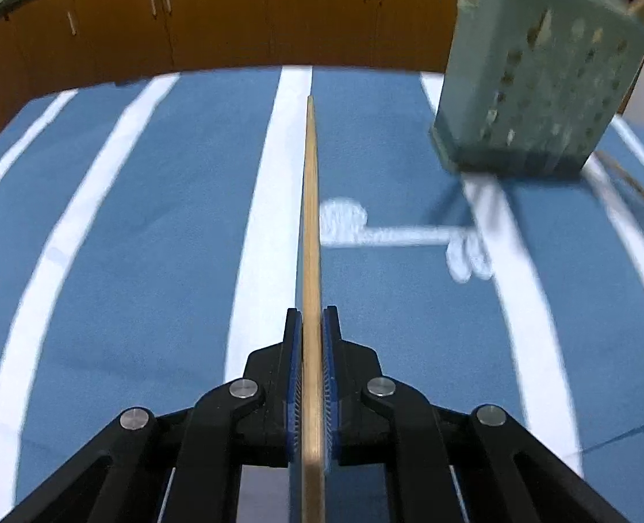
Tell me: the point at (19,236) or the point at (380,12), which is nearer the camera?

the point at (19,236)

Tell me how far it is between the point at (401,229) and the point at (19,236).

24.8 centimetres

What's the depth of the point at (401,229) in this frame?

19.0 centimetres

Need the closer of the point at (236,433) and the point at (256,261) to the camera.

the point at (236,433)

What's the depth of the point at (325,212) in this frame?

19.5 centimetres

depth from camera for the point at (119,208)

19.3 centimetres

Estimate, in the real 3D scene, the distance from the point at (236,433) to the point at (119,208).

17.8 centimetres

